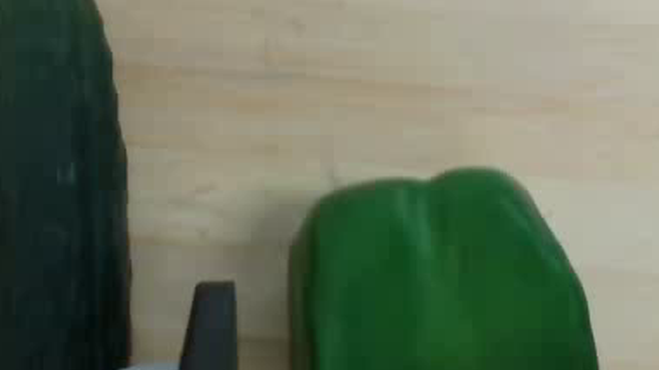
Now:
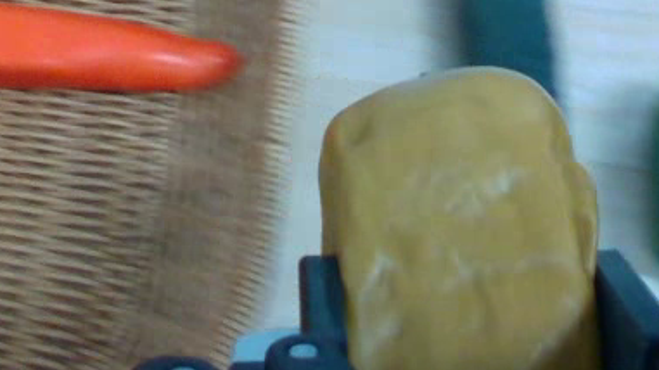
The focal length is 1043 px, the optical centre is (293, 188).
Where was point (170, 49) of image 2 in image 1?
out of view
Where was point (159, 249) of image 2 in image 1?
out of view
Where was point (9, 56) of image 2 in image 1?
out of view
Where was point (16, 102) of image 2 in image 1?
out of view
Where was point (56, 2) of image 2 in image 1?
out of view
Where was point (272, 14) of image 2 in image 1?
out of view
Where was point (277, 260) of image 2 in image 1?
out of view
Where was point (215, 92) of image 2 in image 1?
out of view
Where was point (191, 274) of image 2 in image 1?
out of view
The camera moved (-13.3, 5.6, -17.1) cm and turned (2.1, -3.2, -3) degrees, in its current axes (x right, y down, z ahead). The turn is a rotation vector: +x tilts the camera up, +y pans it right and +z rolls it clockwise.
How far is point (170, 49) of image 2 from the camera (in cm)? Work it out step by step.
Match in image 1: out of view, so can't triangulate
Depth by eye ≈ 40.3 cm
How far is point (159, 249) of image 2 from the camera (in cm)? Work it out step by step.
Match in image 1: out of view, so can't triangulate
Depth by eye ≈ 39.1 cm
